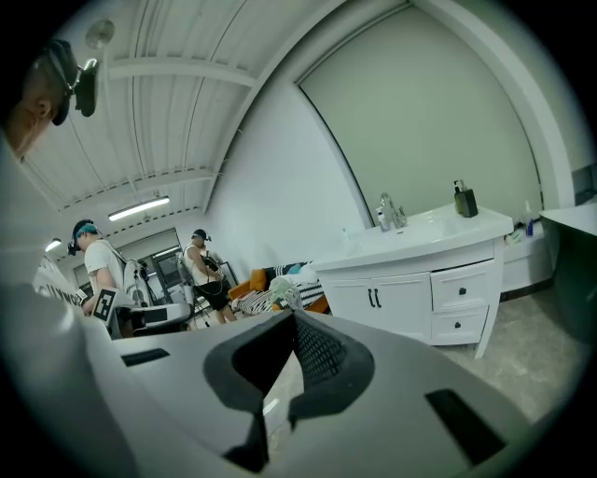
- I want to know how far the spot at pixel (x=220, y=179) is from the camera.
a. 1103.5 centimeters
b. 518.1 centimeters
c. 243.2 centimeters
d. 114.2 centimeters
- c
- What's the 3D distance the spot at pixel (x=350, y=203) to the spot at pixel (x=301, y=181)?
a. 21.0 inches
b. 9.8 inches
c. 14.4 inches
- a
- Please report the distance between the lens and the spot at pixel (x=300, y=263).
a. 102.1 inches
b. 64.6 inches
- b
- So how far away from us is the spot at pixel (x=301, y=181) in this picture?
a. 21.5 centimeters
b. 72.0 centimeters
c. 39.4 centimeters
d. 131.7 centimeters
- d
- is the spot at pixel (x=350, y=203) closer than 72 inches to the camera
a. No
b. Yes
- b
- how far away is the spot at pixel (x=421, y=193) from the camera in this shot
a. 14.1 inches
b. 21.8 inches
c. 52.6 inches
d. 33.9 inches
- d
